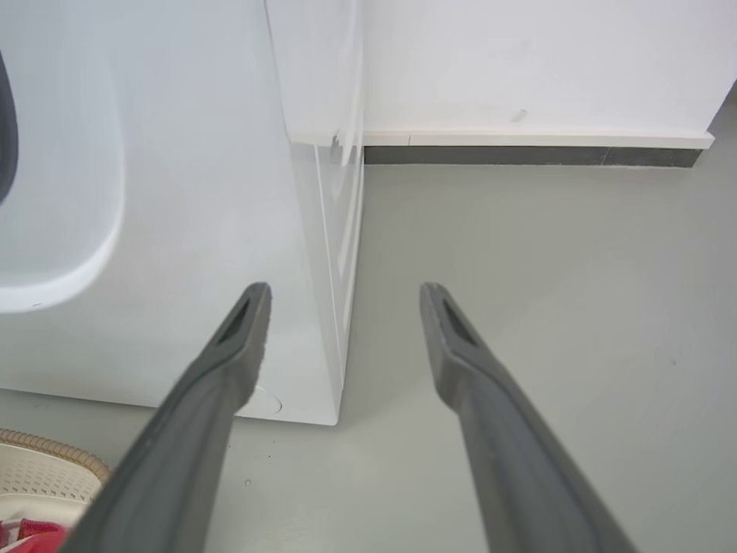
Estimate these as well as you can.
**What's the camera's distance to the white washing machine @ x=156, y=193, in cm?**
18.8

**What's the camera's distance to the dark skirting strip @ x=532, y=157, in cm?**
79.9

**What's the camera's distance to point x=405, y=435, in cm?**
46.1

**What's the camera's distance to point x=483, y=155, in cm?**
80.6

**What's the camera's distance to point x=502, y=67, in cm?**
68.1

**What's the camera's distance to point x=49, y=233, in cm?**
24.6

